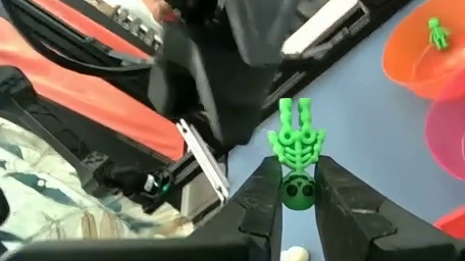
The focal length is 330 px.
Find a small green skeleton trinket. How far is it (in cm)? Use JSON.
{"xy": [440, 33], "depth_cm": 35.6}
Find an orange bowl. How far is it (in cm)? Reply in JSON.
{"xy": [422, 67], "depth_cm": 37.3}
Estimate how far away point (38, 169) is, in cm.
173.5
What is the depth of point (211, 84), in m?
0.130
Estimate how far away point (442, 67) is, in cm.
35.4
